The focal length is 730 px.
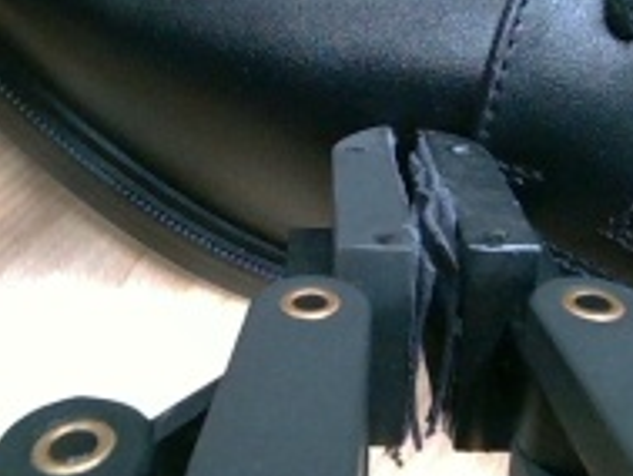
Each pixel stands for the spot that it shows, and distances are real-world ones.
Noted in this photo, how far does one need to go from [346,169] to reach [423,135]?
0.014m

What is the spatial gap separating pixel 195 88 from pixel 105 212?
4.6 cm

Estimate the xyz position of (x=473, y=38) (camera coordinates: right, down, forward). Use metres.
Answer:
(0.021, -0.027, 0.096)

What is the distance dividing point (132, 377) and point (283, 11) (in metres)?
0.076

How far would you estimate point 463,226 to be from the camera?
0.080 m

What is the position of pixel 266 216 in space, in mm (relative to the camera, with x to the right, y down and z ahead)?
(-8, -4, 122)

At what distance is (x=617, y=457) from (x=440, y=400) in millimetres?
33

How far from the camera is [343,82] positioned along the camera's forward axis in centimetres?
10.1

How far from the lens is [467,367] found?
8.3 cm

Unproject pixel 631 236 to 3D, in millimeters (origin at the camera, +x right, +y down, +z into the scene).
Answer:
(42, 0, 96)

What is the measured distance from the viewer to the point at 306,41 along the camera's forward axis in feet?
0.331

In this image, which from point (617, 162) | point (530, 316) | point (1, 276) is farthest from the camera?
point (1, 276)

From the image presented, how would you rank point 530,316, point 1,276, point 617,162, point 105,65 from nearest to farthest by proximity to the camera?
1. point 530,316
2. point 617,162
3. point 105,65
4. point 1,276

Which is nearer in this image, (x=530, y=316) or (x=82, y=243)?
(x=530, y=316)

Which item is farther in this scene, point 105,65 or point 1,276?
point 1,276

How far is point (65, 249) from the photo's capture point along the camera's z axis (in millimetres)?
144

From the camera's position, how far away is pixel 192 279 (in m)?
0.150

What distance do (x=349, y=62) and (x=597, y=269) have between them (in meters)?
0.045

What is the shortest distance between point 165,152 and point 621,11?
0.073 meters

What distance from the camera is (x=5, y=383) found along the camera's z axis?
5.22 inches

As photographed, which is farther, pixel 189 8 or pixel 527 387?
pixel 189 8

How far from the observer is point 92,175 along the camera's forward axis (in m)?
0.133

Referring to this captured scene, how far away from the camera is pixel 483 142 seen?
0.098 meters
